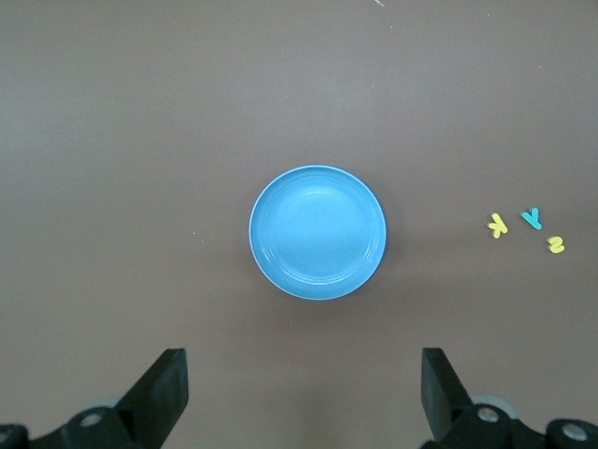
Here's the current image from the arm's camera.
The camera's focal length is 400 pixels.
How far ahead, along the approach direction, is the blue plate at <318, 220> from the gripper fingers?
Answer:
Around 42.8 centimeters forward.
